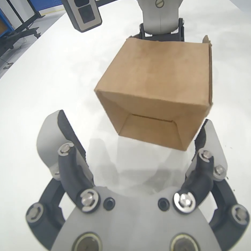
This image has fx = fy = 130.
the brown carton at (156, 82) z distance from camera: 3.9 inches
the brown carton at (156, 82) aperture needed: 3.4 inches
